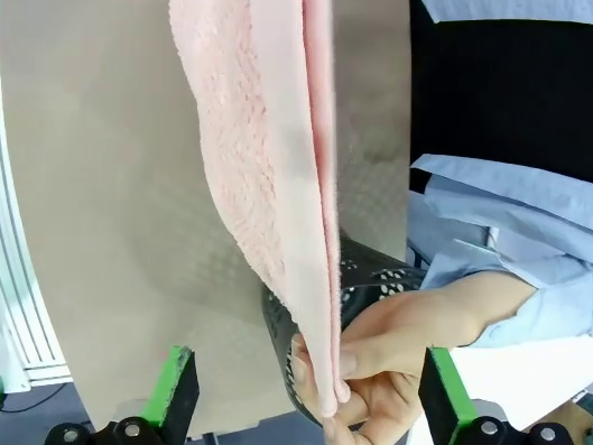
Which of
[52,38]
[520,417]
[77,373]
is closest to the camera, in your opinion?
[52,38]

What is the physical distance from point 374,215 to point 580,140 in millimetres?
344

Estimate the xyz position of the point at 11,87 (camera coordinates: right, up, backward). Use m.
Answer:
(-0.368, 0.180, -0.415)

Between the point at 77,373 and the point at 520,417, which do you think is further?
the point at 520,417

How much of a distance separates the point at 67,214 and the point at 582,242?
642mm

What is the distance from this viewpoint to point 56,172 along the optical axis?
18.44 inches

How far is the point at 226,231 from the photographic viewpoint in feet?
1.87

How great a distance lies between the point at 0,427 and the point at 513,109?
2.29 meters

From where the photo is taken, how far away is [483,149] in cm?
50.8

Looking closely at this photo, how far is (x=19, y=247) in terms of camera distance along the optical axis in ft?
1.97

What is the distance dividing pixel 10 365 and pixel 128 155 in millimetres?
526

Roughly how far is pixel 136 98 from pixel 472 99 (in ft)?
1.47

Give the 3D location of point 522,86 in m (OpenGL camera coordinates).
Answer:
(0.283, 0.174, -0.436)

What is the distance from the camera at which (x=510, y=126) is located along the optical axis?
46.2cm

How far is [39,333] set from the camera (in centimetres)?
65.0

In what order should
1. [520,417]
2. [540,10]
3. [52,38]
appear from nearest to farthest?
1. [540,10]
2. [52,38]
3. [520,417]

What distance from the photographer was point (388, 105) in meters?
0.60

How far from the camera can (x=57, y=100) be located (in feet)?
1.46

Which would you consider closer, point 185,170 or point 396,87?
point 185,170

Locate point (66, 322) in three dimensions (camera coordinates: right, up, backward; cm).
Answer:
(-34.4, -14.5, -52.6)

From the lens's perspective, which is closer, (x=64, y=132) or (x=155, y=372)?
(x=64, y=132)

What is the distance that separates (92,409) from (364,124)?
2.120 ft

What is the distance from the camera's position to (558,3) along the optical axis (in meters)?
0.36
